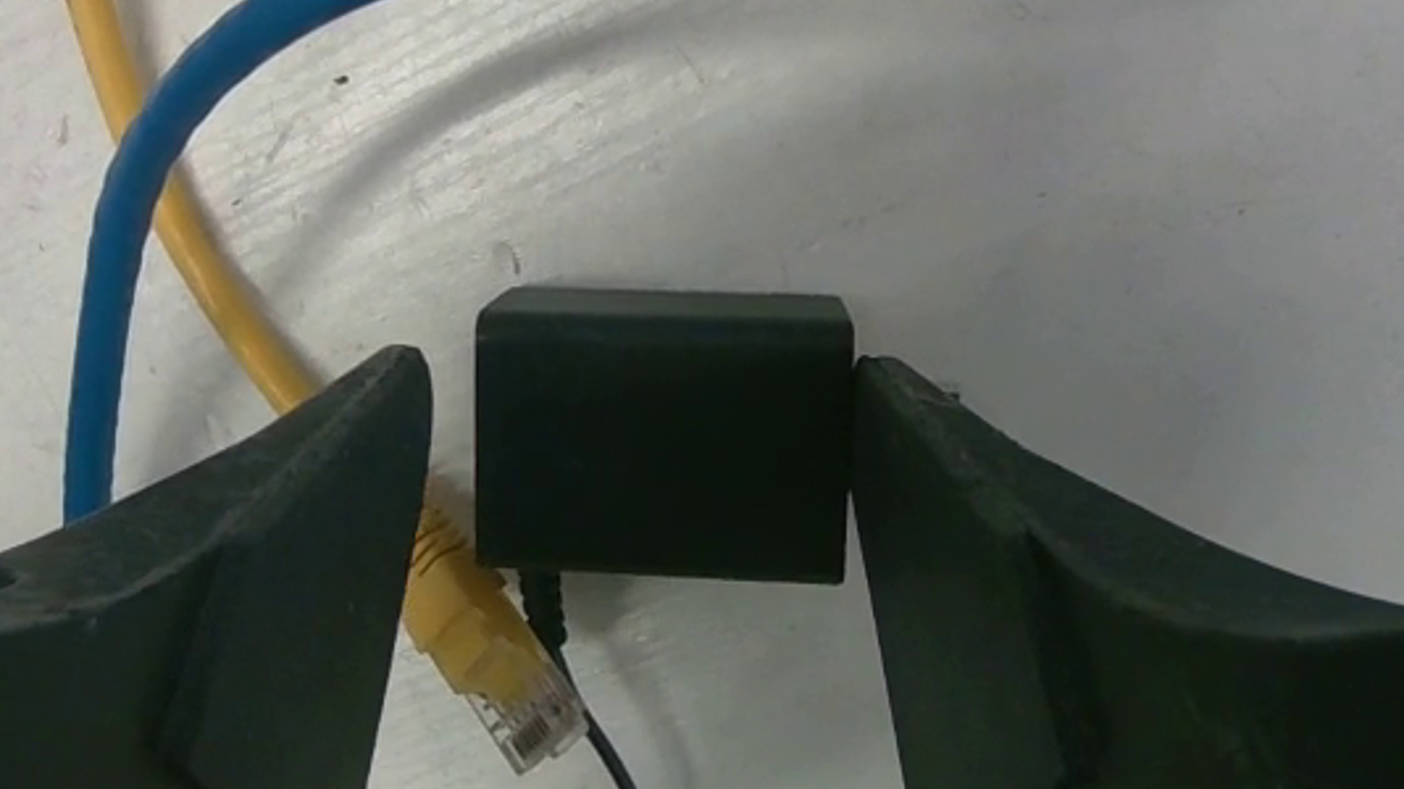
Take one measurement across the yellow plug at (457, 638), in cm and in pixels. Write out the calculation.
Physical size ≈ 1.4 cm
Edge pixels: (427, 657), (515, 604)
Size in pixels = √((515 - 427)² + (657 - 604)²) = 103 px
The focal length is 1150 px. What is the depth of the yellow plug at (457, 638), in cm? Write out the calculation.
Distance from the camera = focal length × physical size / size in pixels = 1150 × 1.4 / 103 = 15.6 cm
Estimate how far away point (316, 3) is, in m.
0.110
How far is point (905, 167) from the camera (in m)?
0.164
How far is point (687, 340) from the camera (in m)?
0.144
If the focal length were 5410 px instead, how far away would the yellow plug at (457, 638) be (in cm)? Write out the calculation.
Distance from the camera = focal length × physical size / size in pixels = 5410 × 1.4 / 103 = 73.5 cm
